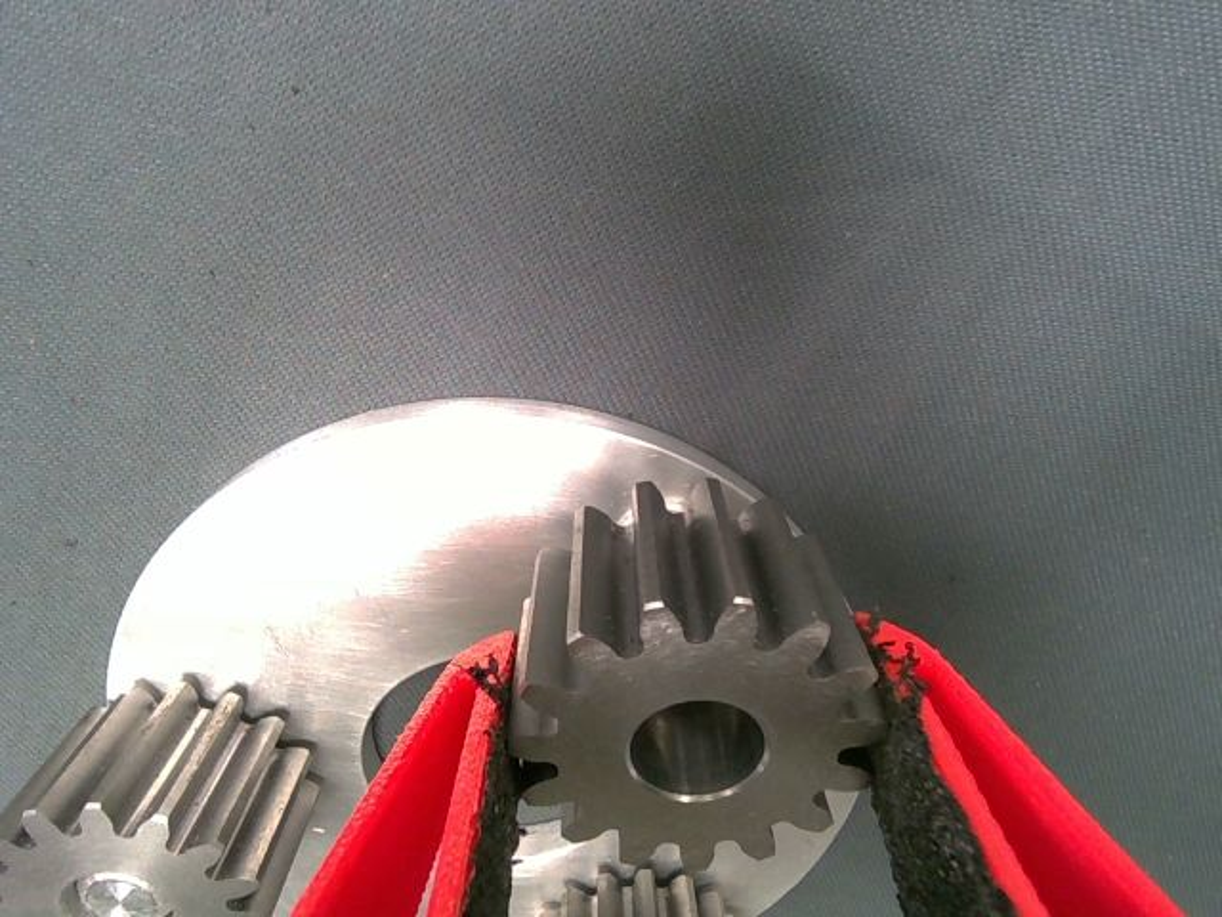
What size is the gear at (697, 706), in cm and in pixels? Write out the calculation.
Physical size ≈ 4.6 cm
Edges: (697, 488), (697, 868)
Size in pixels = 868 − 488 = 380 px
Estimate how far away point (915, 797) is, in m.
0.07
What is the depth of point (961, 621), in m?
0.14
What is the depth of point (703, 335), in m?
0.11
